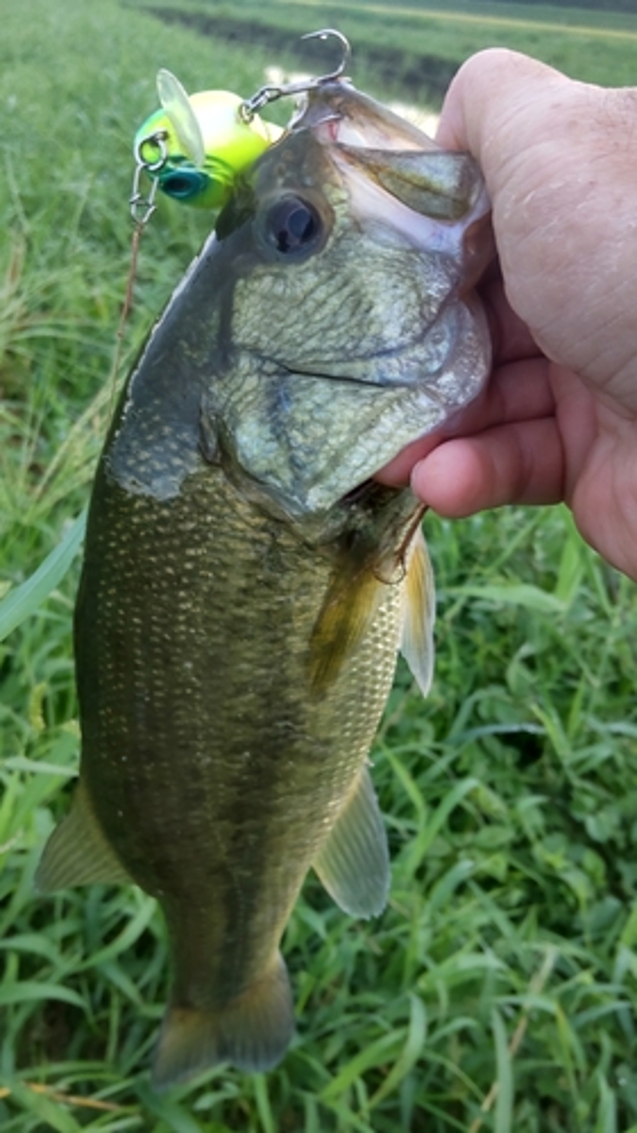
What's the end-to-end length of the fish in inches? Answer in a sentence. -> The real-world length of the fish comes to approximately 11.5 inches.
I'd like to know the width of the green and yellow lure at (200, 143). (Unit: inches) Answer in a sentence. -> The green and yellow lure at (200, 143) is roughly 1.2 inches across.
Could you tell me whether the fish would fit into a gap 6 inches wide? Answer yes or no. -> yes
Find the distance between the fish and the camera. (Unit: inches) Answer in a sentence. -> The distance between the lens and the fish is 17.7 inches.
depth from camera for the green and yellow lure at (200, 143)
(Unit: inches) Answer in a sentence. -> The estimated depth of the green and yellow lure at (200, 143) from the camera is 16.7 inches.
